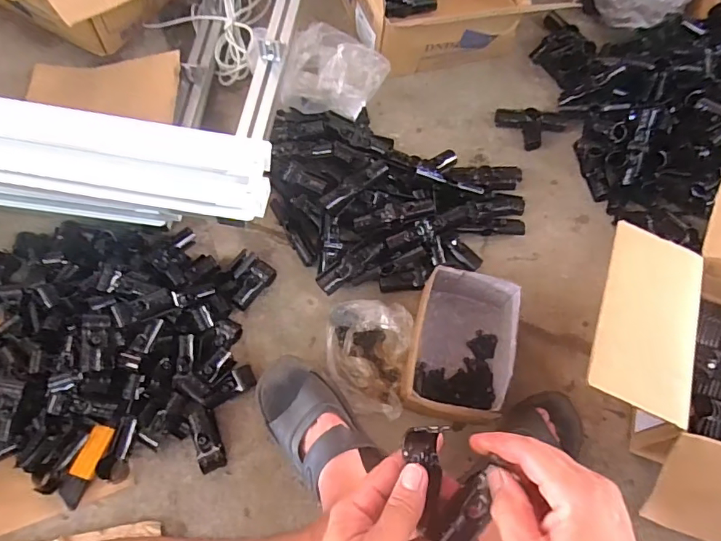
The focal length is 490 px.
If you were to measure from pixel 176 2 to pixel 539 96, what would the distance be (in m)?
0.84

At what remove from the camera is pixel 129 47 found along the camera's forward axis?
103.5 cm

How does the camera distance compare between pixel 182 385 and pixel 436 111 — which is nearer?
pixel 182 385

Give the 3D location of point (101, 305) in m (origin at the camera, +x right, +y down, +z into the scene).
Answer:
(-0.358, 0.048, 0.679)

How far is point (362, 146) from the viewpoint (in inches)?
35.42

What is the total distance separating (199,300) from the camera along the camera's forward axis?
2.473 feet

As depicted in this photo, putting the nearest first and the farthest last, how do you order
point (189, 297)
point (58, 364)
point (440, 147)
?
1. point (58, 364)
2. point (189, 297)
3. point (440, 147)

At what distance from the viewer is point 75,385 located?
64.1 cm

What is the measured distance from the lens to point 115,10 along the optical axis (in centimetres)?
98.1

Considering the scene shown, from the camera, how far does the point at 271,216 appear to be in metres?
0.87

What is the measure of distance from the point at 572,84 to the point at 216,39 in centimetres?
73.6

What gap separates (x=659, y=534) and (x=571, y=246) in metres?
0.45

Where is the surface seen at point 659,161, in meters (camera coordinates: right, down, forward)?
(0.547, -0.200, 0.900)

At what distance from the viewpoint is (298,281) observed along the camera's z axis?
809 millimetres

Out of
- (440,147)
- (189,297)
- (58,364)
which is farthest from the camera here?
(440,147)

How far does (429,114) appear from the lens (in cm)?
101.6

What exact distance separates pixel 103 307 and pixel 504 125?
80.2cm

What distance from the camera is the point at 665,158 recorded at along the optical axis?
2.923 feet

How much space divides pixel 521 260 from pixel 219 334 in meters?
0.52

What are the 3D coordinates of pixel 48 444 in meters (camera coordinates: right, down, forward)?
(-0.410, 0.229, 0.647)

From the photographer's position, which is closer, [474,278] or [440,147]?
[474,278]

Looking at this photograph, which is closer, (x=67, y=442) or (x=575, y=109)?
(x=67, y=442)

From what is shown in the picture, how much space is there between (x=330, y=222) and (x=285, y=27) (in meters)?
0.39
